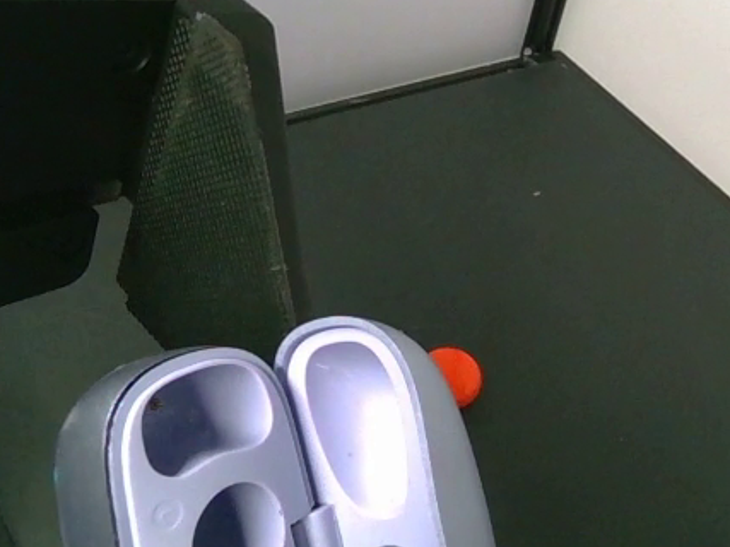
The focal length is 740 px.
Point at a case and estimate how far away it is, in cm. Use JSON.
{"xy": [276, 520], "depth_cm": 10.3}
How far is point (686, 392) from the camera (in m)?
0.604
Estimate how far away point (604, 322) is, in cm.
64.2
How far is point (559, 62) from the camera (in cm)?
93.3
